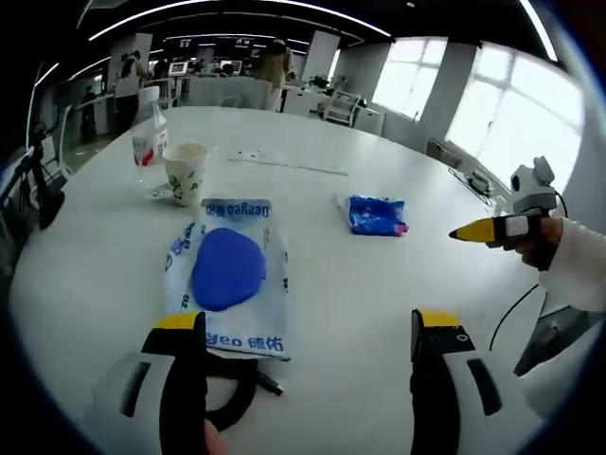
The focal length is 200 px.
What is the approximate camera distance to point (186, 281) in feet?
0.525

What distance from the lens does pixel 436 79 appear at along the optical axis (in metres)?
1.984

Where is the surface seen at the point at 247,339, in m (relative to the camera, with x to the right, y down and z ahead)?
(-0.048, 0.090, 0.134)

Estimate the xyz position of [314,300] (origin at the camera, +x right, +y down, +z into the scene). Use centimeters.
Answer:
(0.7, 8.3, 20.9)

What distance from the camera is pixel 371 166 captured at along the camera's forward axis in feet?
1.887

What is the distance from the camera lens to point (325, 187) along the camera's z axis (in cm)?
40.0

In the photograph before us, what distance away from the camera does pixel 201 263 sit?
18.1cm

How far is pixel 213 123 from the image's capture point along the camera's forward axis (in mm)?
563

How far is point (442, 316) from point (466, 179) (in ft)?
5.078

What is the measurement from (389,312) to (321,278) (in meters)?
0.097

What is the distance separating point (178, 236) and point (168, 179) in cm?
8.8

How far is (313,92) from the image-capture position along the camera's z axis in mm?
2679

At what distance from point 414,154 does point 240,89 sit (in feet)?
3.369

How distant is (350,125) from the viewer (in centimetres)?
299.6

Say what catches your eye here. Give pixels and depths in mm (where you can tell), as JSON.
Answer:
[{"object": "white table", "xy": [322, 284], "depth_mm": 228}, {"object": "water bottle", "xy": [148, 134]}, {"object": "blue tissue packet", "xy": [377, 215], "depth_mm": 349}, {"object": "paper cup", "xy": [187, 172], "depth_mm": 222}, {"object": "thin clear strip", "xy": [289, 164]}, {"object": "white wipes pack", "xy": [248, 327], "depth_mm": 147}]

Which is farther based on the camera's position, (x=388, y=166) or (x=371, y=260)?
(x=388, y=166)

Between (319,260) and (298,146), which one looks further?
(298,146)

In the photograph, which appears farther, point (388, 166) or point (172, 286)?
point (388, 166)
